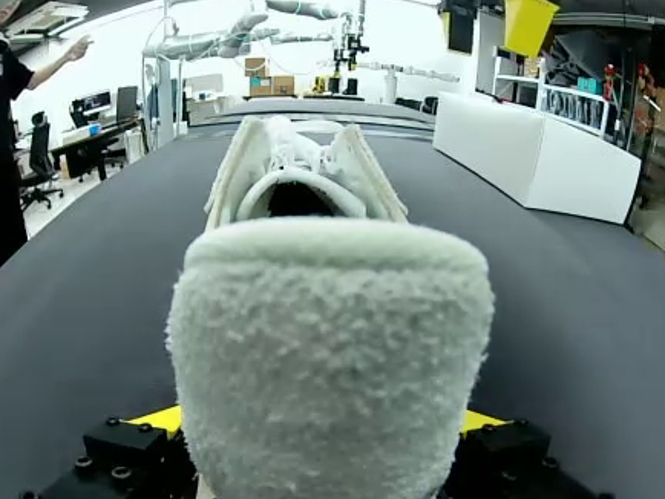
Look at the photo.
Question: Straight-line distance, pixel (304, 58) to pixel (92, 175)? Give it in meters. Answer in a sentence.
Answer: The actual distance between pixel (304, 58) and pixel (92, 175) is close to 3.22 m.

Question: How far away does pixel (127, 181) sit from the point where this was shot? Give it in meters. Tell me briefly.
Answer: Looking through the camera, pixel (127, 181) is about 0.45 m away.

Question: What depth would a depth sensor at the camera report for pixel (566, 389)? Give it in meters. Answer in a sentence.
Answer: In this image, the depth of pixel (566, 389) is roughly 0.14 m.

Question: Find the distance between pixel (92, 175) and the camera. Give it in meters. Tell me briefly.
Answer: The camera's distance to pixel (92, 175) comes out to 3.48 m.

